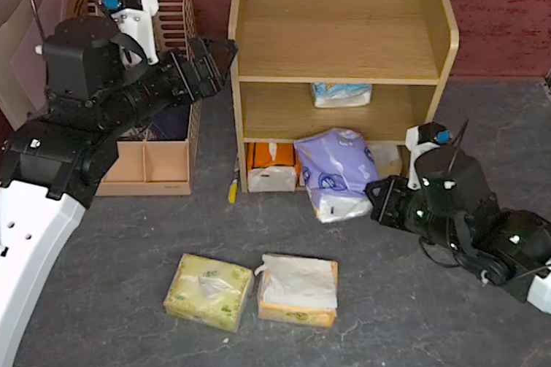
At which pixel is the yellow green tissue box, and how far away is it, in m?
(198, 285), 0.856 m
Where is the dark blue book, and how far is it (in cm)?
(176, 128), 104.1 cm
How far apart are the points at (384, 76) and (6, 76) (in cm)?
60.5
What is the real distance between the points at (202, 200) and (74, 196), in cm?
57.2
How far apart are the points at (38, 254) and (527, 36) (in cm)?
110.1
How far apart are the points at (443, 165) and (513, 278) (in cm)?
13.3
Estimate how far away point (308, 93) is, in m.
0.964
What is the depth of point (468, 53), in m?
1.209
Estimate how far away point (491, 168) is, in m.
1.084
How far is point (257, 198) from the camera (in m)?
1.030
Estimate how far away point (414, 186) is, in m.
0.685
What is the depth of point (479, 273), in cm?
54.0
